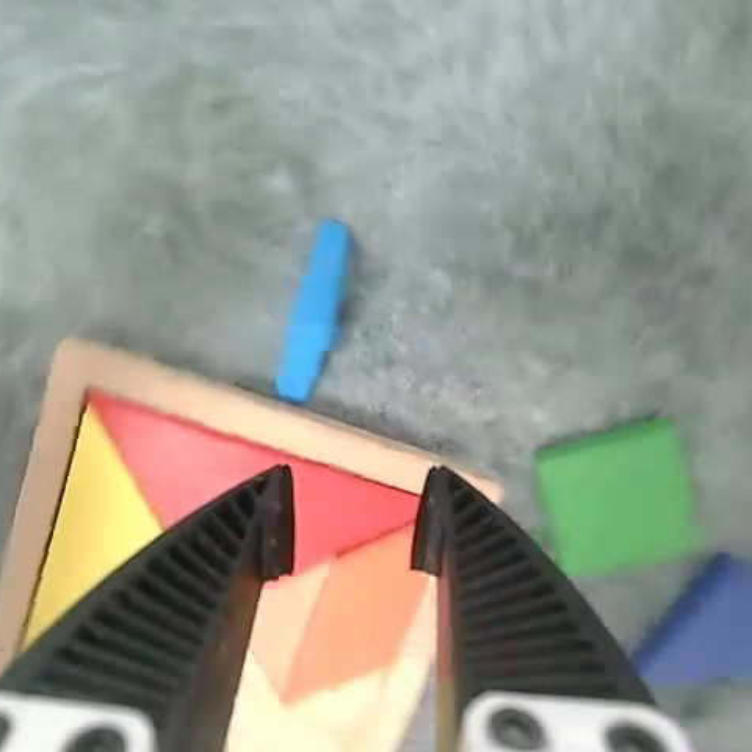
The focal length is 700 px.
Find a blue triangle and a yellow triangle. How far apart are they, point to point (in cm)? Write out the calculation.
Blue triangle: pixel (741, 622), depth ≈ 19.2 cm
Yellow triangle: pixel (104, 524), depth ≈ 19.1 cm
Gap in the image plane ≈ 17.5 cm
Depth gap = 19.2 − 19.1 = 0.1 cm
Distance = √(gap in the image plane² + depth gap²) = √(17.5² + 0.1²) = 17.5 cm
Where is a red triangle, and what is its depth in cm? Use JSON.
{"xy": [184, 462], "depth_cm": 18.8}
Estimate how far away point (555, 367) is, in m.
0.187
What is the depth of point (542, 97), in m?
0.173
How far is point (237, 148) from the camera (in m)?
0.178
